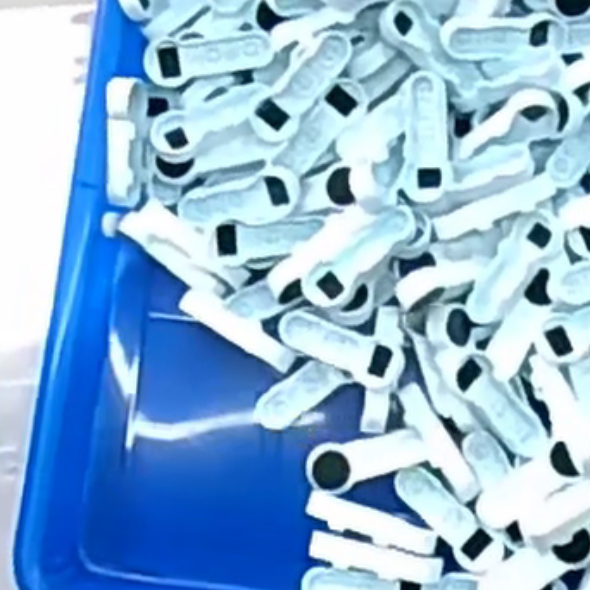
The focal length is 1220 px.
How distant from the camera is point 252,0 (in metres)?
0.479

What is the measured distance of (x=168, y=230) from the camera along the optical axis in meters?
0.484

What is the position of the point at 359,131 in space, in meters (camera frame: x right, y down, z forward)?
(0.026, -0.065, 0.481)

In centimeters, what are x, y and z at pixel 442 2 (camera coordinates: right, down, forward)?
(5.9, -11.7, 48.2)

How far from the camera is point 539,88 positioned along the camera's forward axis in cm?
46.3

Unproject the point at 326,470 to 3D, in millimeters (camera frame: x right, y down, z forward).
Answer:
(13, 68, 485)

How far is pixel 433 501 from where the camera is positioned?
48.5cm

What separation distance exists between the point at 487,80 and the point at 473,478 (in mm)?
157

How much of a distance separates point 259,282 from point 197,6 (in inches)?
4.52

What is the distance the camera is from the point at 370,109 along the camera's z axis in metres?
0.481

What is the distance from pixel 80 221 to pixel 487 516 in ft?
0.644

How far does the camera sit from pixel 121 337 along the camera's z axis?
1.642 feet

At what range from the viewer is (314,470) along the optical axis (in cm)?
48.5

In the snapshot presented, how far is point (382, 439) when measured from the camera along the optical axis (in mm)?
483

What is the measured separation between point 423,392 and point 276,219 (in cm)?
8.9

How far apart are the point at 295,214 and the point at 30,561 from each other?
16.5 centimetres

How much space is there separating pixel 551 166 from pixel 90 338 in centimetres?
19.6

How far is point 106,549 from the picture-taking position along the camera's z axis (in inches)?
19.28
